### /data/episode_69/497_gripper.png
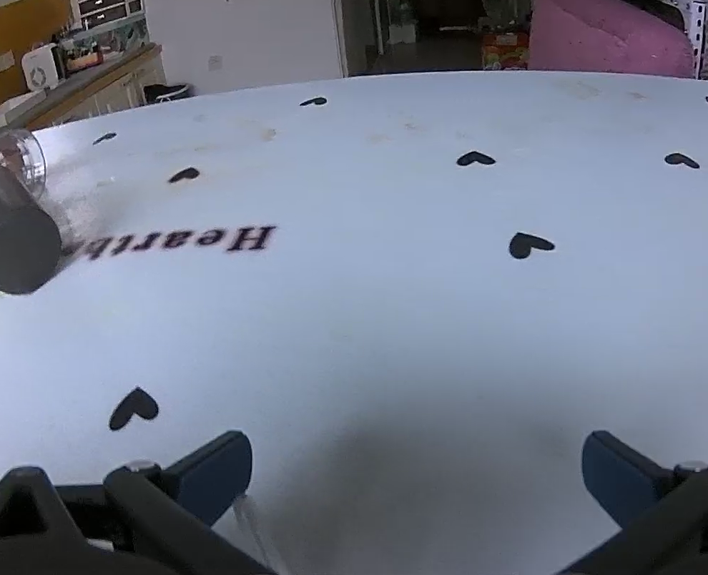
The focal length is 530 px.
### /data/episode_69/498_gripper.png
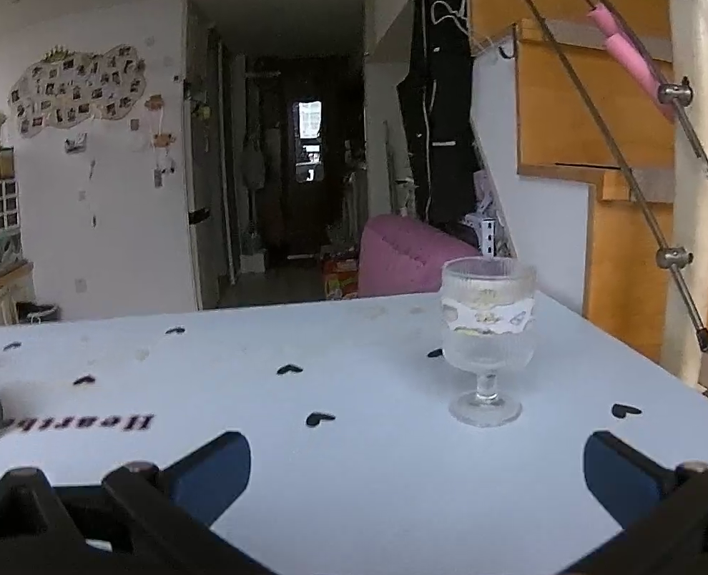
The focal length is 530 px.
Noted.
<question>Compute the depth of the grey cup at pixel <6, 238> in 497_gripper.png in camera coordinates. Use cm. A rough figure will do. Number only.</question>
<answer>28</answer>
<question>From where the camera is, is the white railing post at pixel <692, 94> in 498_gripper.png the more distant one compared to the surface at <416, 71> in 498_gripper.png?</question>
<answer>No</answer>
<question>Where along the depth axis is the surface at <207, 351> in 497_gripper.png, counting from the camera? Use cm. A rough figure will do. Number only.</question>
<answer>24</answer>
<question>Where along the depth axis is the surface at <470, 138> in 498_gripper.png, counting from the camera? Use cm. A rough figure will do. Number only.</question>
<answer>107</answer>
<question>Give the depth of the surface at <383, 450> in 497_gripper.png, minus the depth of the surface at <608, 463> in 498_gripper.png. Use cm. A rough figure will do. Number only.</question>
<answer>8</answer>
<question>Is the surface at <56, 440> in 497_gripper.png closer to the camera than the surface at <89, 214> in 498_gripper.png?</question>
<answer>Yes</answer>
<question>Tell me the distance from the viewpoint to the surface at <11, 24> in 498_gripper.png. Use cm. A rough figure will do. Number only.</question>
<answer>237</answer>
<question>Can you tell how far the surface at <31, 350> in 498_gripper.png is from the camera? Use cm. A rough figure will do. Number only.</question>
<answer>62</answer>
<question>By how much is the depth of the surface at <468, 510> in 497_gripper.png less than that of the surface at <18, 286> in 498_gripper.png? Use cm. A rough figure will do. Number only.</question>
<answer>252</answer>
